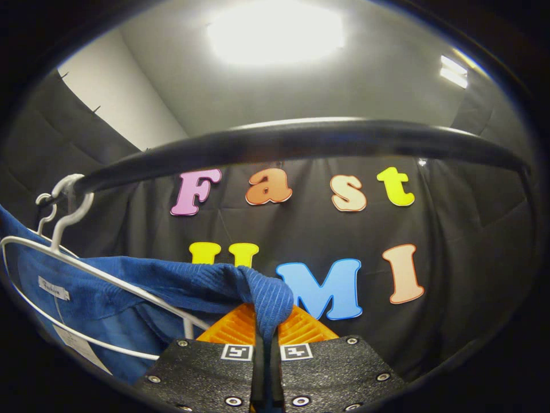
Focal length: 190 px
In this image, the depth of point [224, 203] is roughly 34.8 inches.
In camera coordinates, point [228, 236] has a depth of 31.3 inches.
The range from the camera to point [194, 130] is 96.7 inches.
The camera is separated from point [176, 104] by 73.6 inches.
